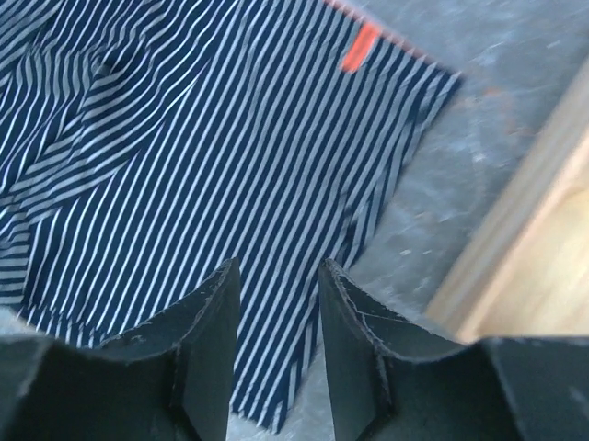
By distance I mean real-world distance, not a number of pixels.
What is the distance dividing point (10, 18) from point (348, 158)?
0.224 m

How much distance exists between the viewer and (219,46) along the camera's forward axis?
0.768 ft

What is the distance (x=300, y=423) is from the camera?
22.2 cm

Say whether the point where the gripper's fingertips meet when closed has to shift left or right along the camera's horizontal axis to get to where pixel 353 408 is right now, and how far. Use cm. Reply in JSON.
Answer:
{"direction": "right", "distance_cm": 1.7}

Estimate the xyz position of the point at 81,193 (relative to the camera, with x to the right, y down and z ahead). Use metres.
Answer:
(-0.125, -0.016, 0.228)

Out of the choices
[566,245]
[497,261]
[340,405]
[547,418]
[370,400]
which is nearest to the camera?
[547,418]

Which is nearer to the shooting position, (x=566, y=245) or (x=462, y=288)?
(x=462, y=288)

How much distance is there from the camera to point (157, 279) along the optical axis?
0.225 meters

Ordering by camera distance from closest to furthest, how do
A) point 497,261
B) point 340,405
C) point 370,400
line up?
point 370,400, point 340,405, point 497,261

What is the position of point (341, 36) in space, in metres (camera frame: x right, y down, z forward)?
(0.028, -0.109, 0.235)

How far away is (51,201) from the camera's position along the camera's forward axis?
0.749ft

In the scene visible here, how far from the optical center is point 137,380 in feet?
0.151

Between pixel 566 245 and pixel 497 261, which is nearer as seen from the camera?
pixel 497 261

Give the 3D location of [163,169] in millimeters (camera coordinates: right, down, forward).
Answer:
(-76, -30, 229)

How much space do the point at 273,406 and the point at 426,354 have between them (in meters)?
0.178

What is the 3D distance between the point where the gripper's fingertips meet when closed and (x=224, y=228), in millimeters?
86

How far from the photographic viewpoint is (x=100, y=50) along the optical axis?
0.235 m

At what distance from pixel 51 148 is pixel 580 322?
0.316 meters

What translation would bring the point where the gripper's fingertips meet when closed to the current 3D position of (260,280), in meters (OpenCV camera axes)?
(-0.013, 0.017, 0.076)

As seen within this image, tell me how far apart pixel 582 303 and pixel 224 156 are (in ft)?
0.707

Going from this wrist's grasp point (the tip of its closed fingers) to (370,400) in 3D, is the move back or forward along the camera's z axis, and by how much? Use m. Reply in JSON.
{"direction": "back", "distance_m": 0.088}

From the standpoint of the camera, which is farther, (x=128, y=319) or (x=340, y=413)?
(x=128, y=319)

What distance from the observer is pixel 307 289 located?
0.225 metres

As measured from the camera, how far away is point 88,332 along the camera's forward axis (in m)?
0.223

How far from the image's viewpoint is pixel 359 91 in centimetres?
23.3

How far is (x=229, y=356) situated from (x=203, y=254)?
0.381 feet

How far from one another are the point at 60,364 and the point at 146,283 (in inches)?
7.97
